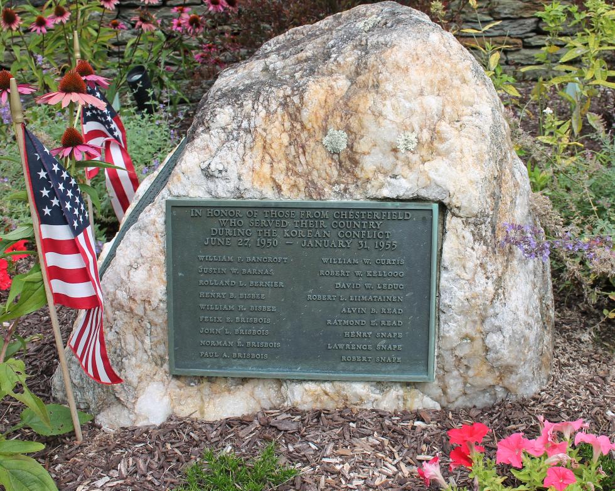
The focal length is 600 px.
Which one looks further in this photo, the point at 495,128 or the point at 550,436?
the point at 495,128

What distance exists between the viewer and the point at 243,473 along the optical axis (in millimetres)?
2629

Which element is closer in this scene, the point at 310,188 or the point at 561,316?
the point at 310,188

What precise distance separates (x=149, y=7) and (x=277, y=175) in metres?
5.73

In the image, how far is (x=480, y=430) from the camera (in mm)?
2383

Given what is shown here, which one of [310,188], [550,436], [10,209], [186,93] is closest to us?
[550,436]

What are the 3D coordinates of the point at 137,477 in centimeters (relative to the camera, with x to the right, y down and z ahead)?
(-77, 105, 274)

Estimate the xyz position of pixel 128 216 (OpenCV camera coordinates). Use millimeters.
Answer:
(-958, -158, 3238)

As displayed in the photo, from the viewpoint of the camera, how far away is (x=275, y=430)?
9.72ft

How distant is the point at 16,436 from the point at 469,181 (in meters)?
2.55

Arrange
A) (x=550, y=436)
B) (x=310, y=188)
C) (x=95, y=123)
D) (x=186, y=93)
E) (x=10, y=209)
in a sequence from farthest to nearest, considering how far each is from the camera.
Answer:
(x=186, y=93)
(x=10, y=209)
(x=95, y=123)
(x=310, y=188)
(x=550, y=436)

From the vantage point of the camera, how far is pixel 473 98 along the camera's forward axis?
2.93m

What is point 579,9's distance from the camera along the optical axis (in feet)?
21.8

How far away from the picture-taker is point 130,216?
10.6 feet

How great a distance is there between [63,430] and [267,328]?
108 centimetres

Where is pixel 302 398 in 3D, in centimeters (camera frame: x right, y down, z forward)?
(-3, 78, 307)

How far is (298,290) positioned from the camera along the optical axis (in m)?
3.00

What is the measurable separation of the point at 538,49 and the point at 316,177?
19.1 feet

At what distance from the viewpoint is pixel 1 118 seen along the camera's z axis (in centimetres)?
584

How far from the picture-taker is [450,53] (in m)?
2.96

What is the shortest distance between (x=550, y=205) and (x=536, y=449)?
57.9 inches

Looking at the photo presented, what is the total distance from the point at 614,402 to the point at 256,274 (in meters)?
1.97

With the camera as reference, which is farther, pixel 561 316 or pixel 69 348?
pixel 561 316
